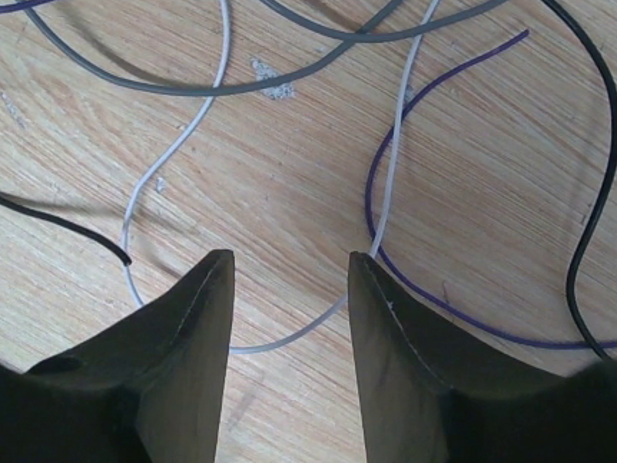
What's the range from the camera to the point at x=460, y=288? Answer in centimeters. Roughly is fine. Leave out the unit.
20
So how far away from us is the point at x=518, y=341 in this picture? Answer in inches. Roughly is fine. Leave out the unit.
8
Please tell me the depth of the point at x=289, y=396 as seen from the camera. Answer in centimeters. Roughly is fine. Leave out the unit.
21
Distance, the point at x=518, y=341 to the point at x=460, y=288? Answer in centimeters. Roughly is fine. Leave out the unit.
3
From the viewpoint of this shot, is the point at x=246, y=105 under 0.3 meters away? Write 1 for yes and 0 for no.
1
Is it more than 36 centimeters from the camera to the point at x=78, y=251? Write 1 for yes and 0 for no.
0
